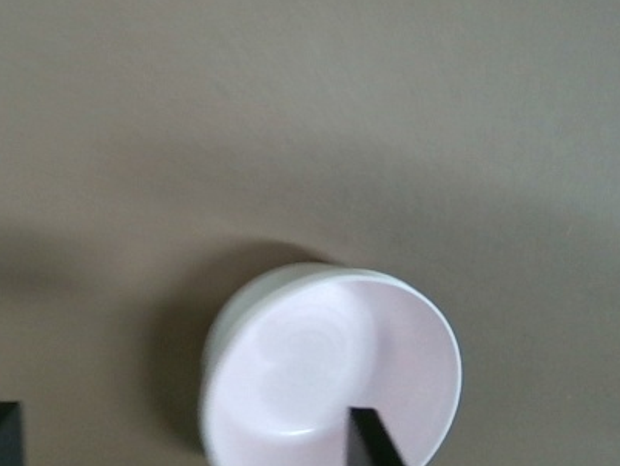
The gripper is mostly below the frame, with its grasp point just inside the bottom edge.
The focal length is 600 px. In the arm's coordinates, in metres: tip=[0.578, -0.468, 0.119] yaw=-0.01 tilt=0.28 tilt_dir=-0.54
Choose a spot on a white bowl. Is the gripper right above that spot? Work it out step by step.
White bowl: at (315, 340)
Where the gripper would land: (136, 295)
Error right in the picture ≈ 0.080 m
Error up in the picture ≈ -0.021 m
Picture right, in the arm's axes = (cos(yaw), sin(yaw)) = (cos(-0.01), sin(-0.01)) = (1.000, -0.010)
Picture up, in the arm's axes = (-sin(yaw), cos(yaw)) = (0.010, 1.000)
Move = error right * picture right + error up * picture up = 0.080 * (1.000, -0.010) + (-0.021) * (0.010, 1.000) = (0.080, -0.022) m
Target = tip + move = (0.578, -0.468) + (0.080, -0.022) = (0.658, -0.490) m
Length of the move = sqrt(0.080^2 + (-0.022)^2) = 0.083 m
Lined up (within 0.02 m)? 0.083 >= 0.02, so no
